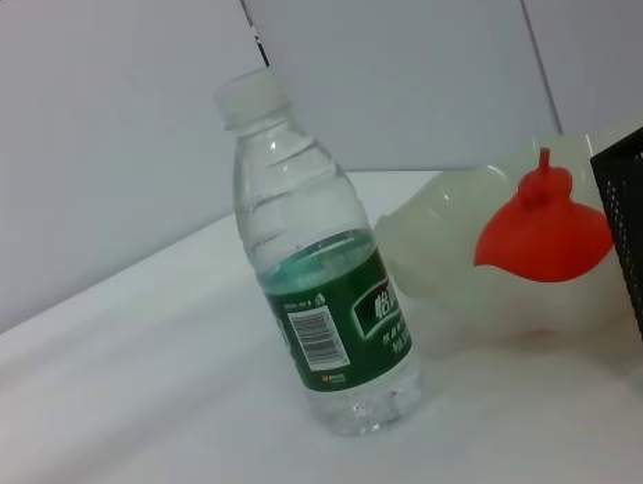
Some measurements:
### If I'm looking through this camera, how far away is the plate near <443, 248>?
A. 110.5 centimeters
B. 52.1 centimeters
B

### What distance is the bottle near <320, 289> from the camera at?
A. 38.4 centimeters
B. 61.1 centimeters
A

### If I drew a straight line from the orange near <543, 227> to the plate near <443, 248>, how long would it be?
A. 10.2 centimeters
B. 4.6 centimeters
A

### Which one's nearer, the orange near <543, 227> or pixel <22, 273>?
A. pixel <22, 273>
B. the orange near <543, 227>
B

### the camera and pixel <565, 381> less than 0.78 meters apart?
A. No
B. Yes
B

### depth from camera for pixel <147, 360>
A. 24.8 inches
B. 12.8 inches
A

